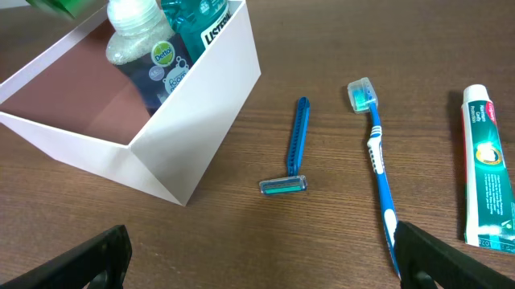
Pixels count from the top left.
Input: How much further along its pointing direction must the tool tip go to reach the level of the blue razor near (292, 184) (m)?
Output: Approximately 0.111 m
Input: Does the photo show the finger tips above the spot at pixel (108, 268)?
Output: Yes
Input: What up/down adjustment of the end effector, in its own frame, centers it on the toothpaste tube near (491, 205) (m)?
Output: Down 0.039 m
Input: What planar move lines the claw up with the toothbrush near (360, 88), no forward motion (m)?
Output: Right 0.105 m, up 0.012 m
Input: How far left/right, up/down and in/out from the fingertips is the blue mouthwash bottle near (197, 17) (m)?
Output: Left 0.051 m, up 0.077 m, forward 0.176 m
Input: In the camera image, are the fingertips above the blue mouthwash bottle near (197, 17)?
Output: No
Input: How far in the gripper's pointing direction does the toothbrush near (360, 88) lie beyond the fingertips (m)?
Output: Approximately 0.192 m
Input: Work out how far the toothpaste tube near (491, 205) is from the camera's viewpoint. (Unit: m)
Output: Approximately 0.174 m
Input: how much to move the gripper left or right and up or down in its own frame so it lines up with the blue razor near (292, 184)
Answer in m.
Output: Right 0.030 m, down 0.049 m
